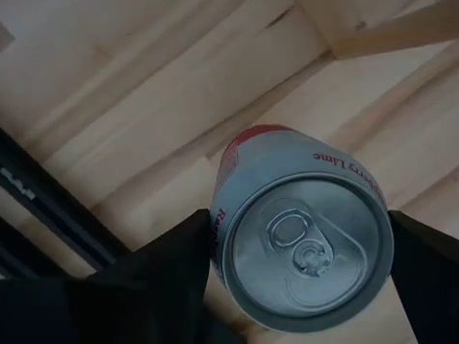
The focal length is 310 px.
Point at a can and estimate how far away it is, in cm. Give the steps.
Pixel: (301, 254)
Opposite edges: (212, 228), (390, 228)
Size in the image = 390 - 212 = 178 px
True size: about 5.4 cm
Depth = focal length * true size / size in the image = 310 * 5.4 / 178 = 9.4 cm
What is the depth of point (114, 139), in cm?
22.1
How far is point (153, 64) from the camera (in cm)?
21.4
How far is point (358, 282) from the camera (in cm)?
9.8
